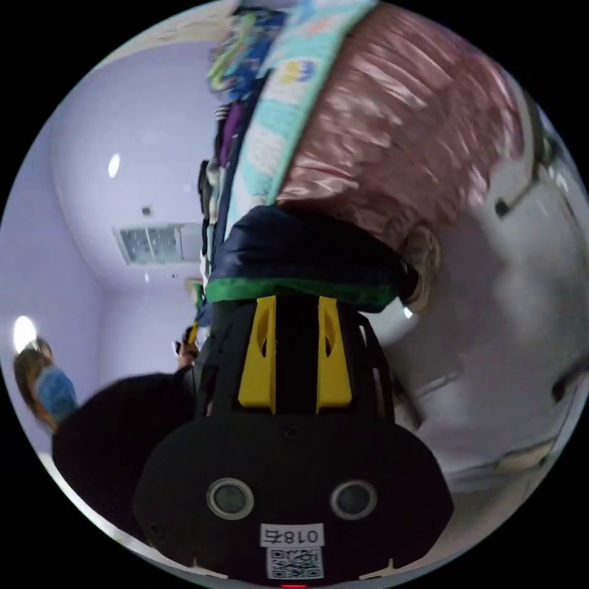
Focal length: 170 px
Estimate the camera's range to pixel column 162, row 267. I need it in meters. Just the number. 2.27
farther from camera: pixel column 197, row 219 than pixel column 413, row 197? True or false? True.
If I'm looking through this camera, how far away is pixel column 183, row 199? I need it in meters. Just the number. 1.49
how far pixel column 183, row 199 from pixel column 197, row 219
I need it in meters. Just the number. 0.34
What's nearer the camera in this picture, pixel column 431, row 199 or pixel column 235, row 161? pixel column 431, row 199
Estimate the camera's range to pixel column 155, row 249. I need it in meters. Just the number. 1.92
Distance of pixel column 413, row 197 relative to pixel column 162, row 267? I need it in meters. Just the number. 3.09
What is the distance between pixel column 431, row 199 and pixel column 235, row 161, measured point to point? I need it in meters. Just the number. 0.56
